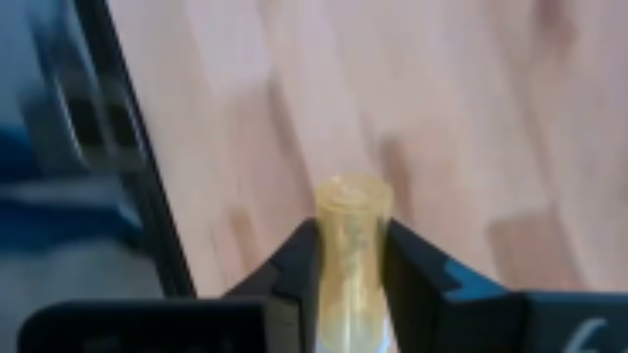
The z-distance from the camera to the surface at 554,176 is 6.7 inches.
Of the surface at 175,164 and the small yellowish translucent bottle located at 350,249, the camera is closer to the small yellowish translucent bottle located at 350,249.
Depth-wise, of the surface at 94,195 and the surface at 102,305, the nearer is the surface at 102,305.
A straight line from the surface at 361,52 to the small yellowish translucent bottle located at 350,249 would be 5.1 inches long.
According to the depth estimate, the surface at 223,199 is 7.8 inches from the camera.
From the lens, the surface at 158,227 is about 8.0 inches away.
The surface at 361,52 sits 7.2 inches from the camera.
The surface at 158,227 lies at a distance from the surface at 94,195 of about 1.9 inches.
